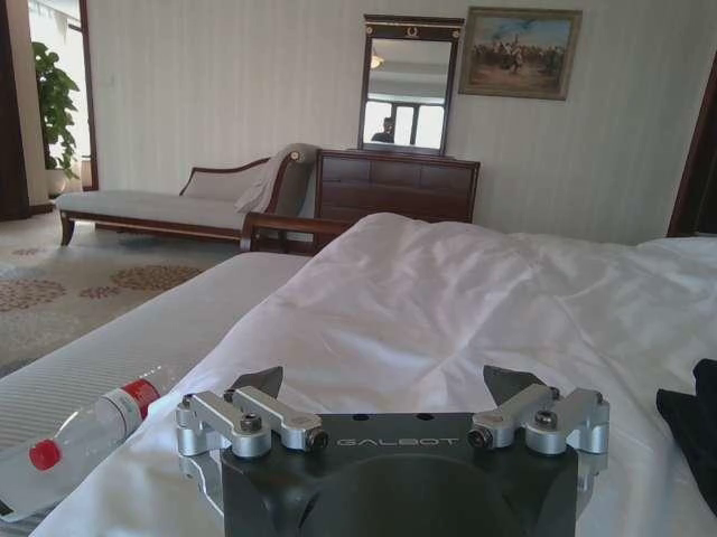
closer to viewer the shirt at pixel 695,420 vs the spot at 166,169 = shirt at pixel 695,420
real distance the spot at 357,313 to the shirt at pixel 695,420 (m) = 0.40
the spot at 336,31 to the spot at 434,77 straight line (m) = 0.83
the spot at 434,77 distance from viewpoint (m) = 3.35
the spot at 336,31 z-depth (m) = 3.39
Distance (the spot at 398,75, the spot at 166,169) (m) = 2.12
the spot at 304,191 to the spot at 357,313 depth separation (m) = 2.80
